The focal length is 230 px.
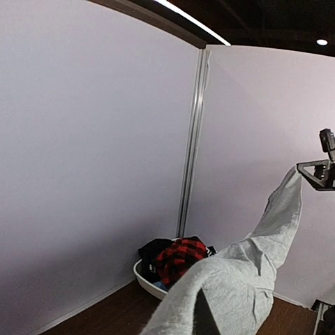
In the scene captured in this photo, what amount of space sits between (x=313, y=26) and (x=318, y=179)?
3.572 m

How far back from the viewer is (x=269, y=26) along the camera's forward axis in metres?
3.127

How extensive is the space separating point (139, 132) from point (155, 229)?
0.422m

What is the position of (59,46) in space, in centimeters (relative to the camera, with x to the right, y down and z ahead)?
(-26.3, -28.9, 47.8)

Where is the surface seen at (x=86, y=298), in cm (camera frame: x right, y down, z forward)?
(-29.4, 45.5, 70.8)

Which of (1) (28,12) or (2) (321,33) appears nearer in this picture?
(1) (28,12)

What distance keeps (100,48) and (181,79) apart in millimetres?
383

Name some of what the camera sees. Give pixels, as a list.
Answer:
- grey cloth [249,265]

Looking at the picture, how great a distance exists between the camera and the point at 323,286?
2.325 ft

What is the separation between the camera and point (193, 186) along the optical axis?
41.19 inches

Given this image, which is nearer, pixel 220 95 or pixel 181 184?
pixel 220 95

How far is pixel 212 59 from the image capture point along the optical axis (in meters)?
0.900

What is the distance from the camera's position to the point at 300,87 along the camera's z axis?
0.705 meters

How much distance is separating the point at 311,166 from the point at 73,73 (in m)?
0.609

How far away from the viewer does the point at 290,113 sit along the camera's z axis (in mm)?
744

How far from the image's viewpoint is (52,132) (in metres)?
0.531

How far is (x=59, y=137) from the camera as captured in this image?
0.548 meters

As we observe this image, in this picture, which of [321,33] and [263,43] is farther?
[263,43]
